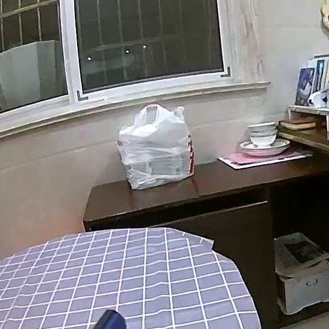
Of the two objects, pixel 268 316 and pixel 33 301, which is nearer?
pixel 33 301

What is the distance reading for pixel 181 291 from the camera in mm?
452

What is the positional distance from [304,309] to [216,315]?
41.06 inches

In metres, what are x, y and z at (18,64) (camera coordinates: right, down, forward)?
(-0.708, -0.481, 1.481)

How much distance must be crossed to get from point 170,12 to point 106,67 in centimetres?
36.4

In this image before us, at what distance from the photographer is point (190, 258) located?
0.537 metres

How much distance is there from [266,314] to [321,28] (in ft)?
4.221

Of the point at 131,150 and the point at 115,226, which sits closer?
the point at 115,226

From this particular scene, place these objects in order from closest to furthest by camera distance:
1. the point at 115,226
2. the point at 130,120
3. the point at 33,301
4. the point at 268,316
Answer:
the point at 33,301 → the point at 115,226 → the point at 268,316 → the point at 130,120

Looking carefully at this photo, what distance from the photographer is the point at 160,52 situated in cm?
145.8

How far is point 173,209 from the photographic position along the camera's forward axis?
1.061 metres

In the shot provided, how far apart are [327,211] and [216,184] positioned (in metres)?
0.519

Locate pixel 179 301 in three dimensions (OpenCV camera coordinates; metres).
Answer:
(0.014, 0.179, 0.428)

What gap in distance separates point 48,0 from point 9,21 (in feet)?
0.683

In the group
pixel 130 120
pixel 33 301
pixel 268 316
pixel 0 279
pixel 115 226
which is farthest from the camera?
pixel 130 120

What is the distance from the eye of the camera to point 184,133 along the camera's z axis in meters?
1.213

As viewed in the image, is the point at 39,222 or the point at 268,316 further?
the point at 39,222

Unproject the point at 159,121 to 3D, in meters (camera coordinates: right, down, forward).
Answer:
(-0.020, -0.147, 1.192)

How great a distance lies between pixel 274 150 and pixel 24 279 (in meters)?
1.051

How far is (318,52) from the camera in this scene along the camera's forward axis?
1.426m

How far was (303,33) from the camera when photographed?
4.608ft

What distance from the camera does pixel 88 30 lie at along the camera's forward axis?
1397mm

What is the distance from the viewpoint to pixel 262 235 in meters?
1.069
